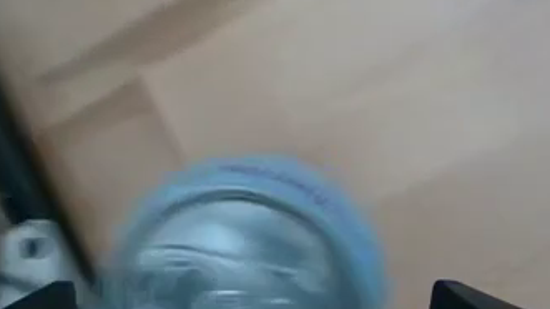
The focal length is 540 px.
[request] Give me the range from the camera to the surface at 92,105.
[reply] The camera is 22.2 cm from the surface at 92,105.
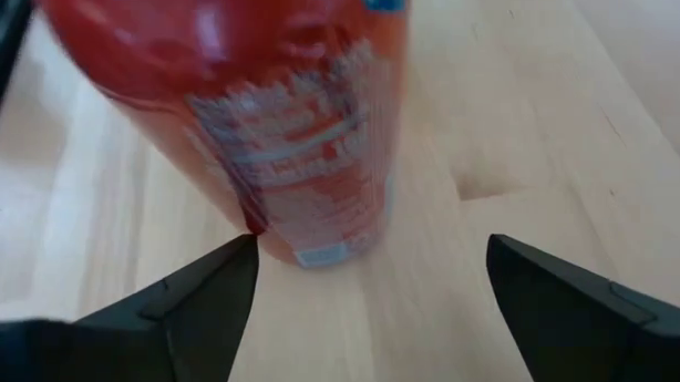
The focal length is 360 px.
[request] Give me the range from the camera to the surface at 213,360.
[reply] The camera is 7.5 cm from the surface at 213,360.
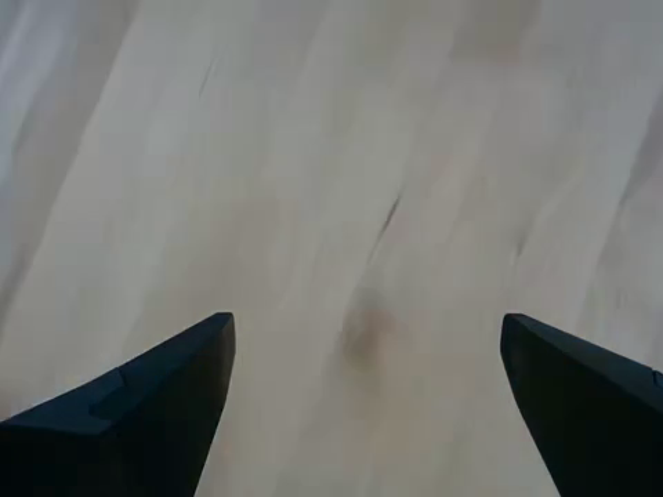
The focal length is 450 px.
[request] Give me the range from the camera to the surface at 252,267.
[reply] The camera is 31.0 cm from the surface at 252,267.
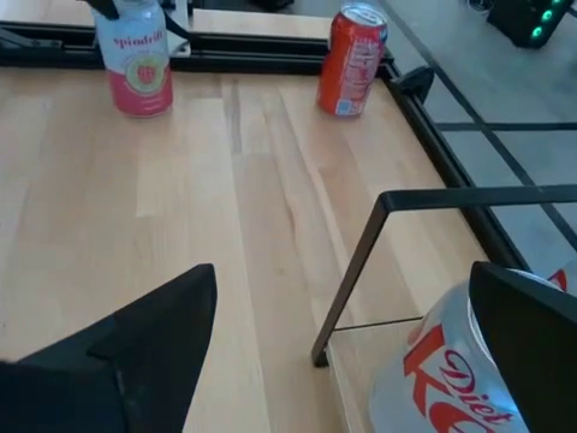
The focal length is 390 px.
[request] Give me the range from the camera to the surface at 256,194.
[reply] The camera is 39.8 cm from the surface at 256,194.
